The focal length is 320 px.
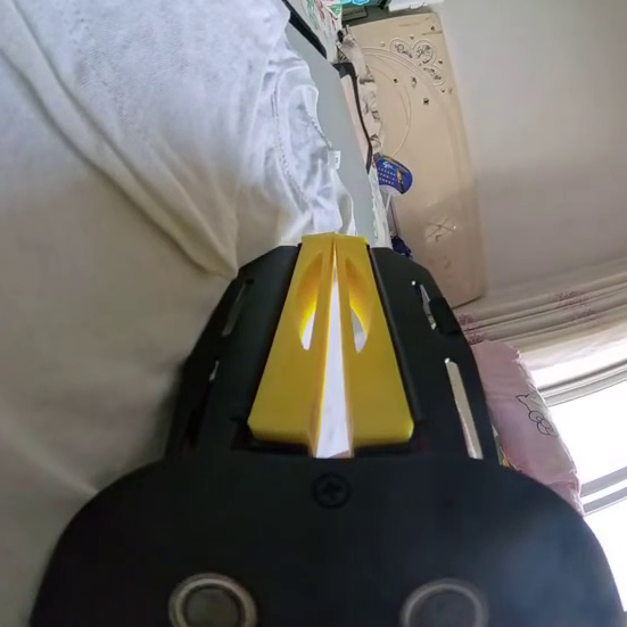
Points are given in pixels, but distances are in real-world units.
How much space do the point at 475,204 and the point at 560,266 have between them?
1087 mm

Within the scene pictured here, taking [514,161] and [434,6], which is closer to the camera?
[434,6]

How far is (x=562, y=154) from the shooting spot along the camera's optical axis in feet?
5.954

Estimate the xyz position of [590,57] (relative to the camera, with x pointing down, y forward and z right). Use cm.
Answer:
(-180.0, 129.9, 210.3)

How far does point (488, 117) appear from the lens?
179.3 centimetres

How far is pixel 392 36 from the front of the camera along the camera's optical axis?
1489 mm

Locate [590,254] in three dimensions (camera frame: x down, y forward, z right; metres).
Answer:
(-0.416, 2.213, 2.509)

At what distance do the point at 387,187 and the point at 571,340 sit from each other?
157.2cm

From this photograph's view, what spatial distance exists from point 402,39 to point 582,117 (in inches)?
61.54

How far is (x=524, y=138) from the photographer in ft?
5.985

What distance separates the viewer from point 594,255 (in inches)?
86.89

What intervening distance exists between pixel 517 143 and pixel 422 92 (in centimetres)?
85.9

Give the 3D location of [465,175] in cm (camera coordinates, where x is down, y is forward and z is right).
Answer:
(-99.7, 206.9, 114.9)

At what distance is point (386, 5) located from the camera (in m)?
1.336

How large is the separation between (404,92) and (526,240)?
160.8cm

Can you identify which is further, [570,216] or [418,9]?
[570,216]

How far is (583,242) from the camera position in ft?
7.127

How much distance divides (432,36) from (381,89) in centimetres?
54.1

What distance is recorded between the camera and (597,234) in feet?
6.877

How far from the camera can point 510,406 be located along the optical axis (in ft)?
3.604
